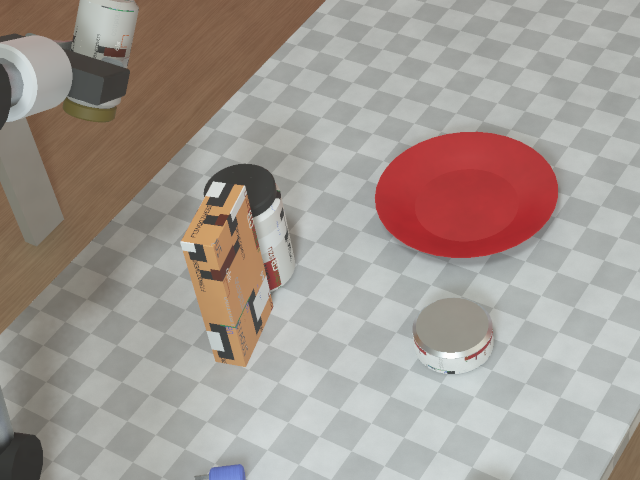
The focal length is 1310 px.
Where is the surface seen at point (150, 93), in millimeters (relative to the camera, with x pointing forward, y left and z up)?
(3230, 419, 362)

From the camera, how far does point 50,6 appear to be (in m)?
3.560

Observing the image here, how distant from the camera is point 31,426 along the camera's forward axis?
4.614ft

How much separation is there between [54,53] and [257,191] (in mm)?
304

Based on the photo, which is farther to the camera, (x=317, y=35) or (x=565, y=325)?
(x=317, y=35)

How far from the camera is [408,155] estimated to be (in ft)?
5.245

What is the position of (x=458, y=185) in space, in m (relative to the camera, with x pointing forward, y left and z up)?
(1.576, -0.167, 0.066)

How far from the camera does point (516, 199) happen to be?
1546mm

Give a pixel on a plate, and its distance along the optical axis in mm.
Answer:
[466,194], 1563 mm

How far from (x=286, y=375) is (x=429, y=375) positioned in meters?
0.154

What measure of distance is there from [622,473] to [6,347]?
1227 millimetres

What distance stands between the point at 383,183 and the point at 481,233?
0.137m

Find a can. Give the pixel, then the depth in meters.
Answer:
(453,335), 1.372 meters

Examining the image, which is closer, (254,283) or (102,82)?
(102,82)

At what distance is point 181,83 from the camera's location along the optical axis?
3242 millimetres

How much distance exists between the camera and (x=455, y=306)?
140.0cm

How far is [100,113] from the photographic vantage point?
135.4 centimetres

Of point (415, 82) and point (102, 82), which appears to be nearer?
point (102, 82)

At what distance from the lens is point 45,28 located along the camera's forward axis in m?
3.489
